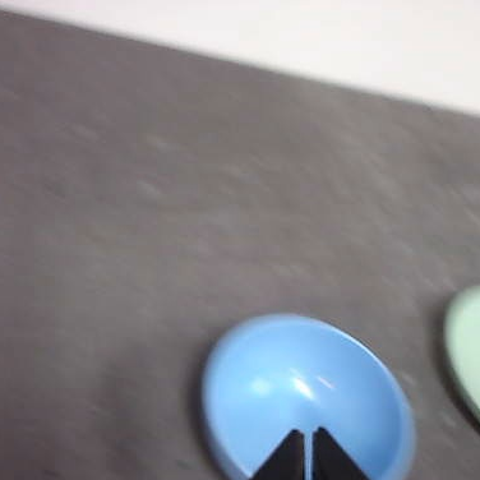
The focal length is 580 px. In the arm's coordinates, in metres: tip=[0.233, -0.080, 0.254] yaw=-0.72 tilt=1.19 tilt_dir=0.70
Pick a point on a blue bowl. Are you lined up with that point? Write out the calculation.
Blue bowl: pixel (307, 402)
Going straight down, the gripper lands: below the image
Gap right in the image ≈ 0.075 m
Gap up in the image ≈ 0.179 m
Image right, in the arm's axes = (cos(yaw), sin(yaw)) = (cos(-0.72), sin(-0.72)) = (0.752, -0.659)
Image up, in the arm's axes = (-sin(yaw), cos(yaw)) = (0.659, 0.752)
Move = gap right × image right + gap up × image up = 0.075 × (0.752, -0.659) + 0.179 × (0.659, 0.752) = (0.174, 0.085) m
Goal = tip + move = (0.233, -0.080) + (0.174, 0.085) = (0.407, 0.005) m
Length of the move = √(0.174² + 0.085²) = 0.194 m
Lined up (within 0.02 m)? 0.194 ≥ 0.02, so no
